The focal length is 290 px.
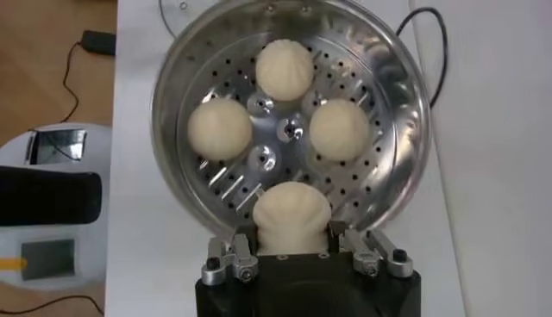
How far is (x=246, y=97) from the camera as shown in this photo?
0.375 metres

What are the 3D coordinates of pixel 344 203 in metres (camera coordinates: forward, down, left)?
(0.355, 0.052, -0.081)

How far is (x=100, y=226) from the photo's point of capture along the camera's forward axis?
37.23 inches

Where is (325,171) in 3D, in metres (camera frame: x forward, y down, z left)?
(0.362, 0.013, -0.059)

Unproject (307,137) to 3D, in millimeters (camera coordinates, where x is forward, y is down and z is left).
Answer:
(368, -31, -36)

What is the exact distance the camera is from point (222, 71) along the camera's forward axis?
37.8cm

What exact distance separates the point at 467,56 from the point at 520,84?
0.369 ft

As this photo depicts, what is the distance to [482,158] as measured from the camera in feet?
1.702

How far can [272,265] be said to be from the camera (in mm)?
158

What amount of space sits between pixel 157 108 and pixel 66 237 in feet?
2.995

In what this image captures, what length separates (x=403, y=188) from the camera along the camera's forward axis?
0.956 ft

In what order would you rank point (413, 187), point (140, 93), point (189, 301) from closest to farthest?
point (413, 187)
point (189, 301)
point (140, 93)

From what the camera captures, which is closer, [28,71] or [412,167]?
[412,167]

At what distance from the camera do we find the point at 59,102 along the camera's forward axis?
4.251 ft

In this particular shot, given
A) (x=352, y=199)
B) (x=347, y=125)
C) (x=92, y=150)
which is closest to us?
(x=347, y=125)

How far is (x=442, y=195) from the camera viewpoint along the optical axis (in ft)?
1.677

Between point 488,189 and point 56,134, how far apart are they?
130.7 cm

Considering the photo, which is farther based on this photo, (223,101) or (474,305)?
(474,305)

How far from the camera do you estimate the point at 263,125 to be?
36.9cm

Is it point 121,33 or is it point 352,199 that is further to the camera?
point 121,33

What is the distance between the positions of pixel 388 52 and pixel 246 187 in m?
0.234

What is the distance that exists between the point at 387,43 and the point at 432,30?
0.271 meters

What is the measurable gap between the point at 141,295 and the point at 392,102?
1.570 feet
